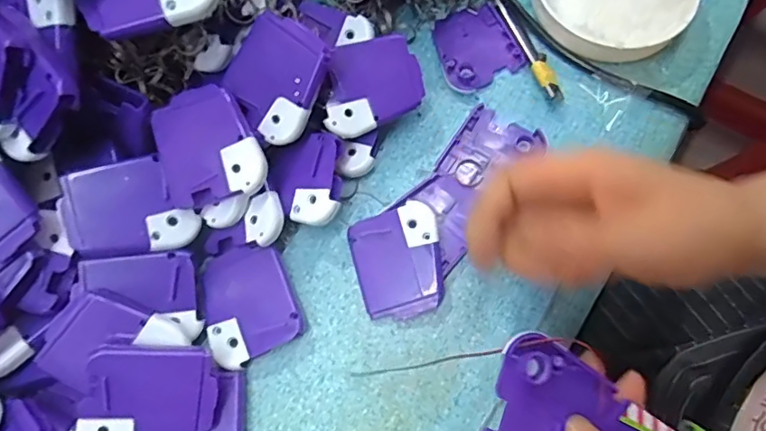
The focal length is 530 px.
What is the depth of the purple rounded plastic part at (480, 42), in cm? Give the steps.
Opposite edges: (442, 68), (511, 34)
Actual size: about 5.2 cm
Size in pixels = sqrt((511 - 442)^2 + (68 - 34)^2) = 77 px
Distance from the camera = focal length * actual size / size in pixels = 530 * 5.2 / 77 = 35.8 cm
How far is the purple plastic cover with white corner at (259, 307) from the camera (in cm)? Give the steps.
Opposite edges: (226, 250), (266, 353)
Actual size: about 6.3 cm
Size in pixels = sqrt((266 - 226)^2 + (353 - 250)^2) = 110 px
Distance from the camera = focal length * actual size / size in pixels = 530 * 6.3 / 110 = 30.4 cm
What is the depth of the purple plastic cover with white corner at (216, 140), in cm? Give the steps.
Opposite edges: (191, 89), (224, 199)
Actual size: about 6.3 cm
Size in pixels = sqrt((224 - 191)^2 + (199 - 89)^2) = 115 px
Distance from the camera = focal length * actual size / size in pixels = 530 * 6.3 / 115 = 29.0 cm
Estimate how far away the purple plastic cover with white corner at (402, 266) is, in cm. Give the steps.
Opposite edges: (410, 199), (410, 317)
Actual size: about 6.9 cm
Size in pixels = 317 - 199 = 118 px
Distance from the camera = focal length * actual size / size in pixels = 530 * 6.9 / 118 = 31.0 cm
